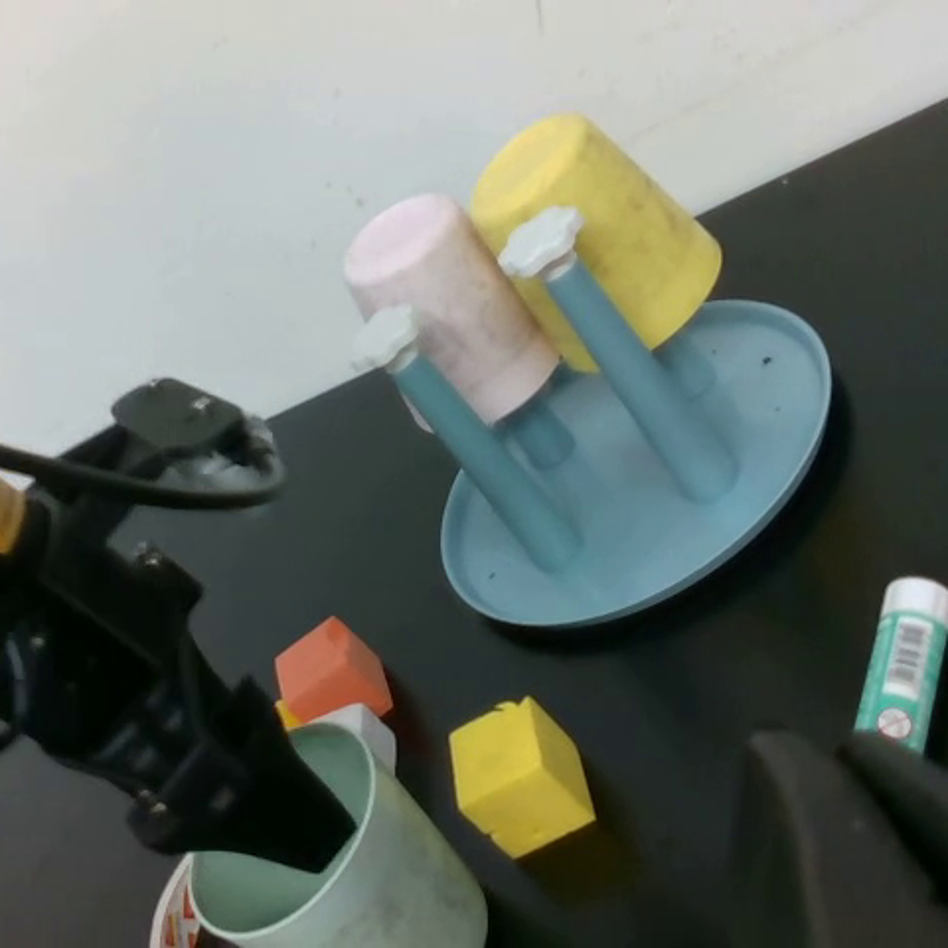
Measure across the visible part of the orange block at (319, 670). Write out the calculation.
True size ≈ 4.5 cm
Edges: (277, 676), (379, 663)
Apparent size = √((379 − 277)² + (676 − 663)²) = 103 px
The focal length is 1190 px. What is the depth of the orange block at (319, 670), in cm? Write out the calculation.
Distance = focal length × true size / apparent size = 1190 × 4.5 / 103 = 52.0 cm
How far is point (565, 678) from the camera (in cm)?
45.9
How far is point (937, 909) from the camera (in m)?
0.08
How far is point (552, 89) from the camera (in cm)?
61.4
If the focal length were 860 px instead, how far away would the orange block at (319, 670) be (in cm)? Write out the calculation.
Distance = focal length × true size / apparent size = 860 × 4.5 / 103 = 37.6 cm
